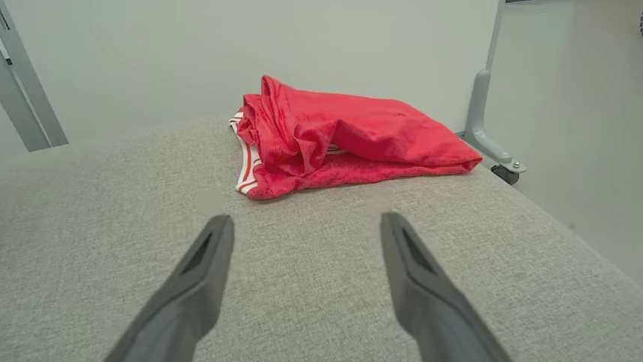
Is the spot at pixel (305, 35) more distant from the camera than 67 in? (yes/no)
No
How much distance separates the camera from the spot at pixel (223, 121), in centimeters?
Approximately 46.0 cm
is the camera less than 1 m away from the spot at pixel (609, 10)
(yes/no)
No
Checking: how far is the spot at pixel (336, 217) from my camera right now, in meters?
Approximately 0.288 m
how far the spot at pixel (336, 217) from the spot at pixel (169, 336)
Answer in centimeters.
Approximately 22.5 cm
